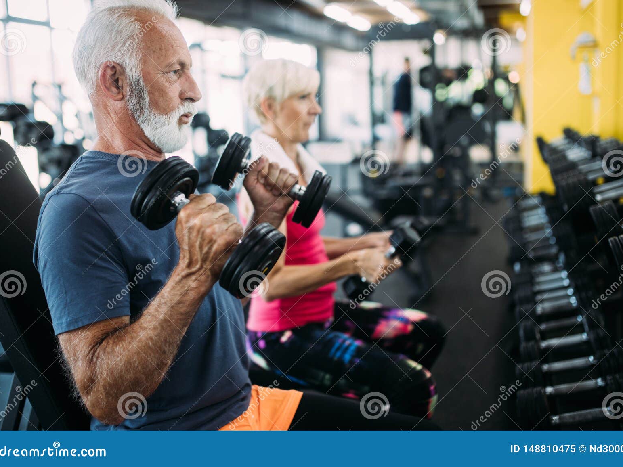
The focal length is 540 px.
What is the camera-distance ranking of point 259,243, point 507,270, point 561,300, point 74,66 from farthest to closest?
point 507,270 > point 561,300 > point 74,66 > point 259,243

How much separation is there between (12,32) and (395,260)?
5.45m

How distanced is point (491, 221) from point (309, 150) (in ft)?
25.8

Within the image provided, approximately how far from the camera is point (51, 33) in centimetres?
622

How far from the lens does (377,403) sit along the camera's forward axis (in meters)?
1.46

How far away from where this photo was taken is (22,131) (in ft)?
15.8

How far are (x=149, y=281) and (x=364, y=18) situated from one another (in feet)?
44.9

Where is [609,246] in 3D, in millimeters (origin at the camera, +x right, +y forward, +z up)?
(757, 1376, -34)

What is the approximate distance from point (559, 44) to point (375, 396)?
589cm

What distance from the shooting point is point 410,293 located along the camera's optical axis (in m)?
4.09

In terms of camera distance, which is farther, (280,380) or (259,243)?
(280,380)

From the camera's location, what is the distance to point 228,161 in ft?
4.31

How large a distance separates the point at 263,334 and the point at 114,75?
92 cm

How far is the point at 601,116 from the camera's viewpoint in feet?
15.8

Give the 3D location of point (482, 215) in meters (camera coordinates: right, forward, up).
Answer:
(2.18, 6.89, 0.23)

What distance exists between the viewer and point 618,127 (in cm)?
481

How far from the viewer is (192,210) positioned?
3.15 ft

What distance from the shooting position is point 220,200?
23.7 ft

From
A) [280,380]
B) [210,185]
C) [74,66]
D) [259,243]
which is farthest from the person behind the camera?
[210,185]

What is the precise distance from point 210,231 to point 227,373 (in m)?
0.39

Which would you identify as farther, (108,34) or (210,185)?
(210,185)

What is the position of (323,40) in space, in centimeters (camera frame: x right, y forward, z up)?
(30, 1323, 470)

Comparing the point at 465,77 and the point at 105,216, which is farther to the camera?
the point at 465,77
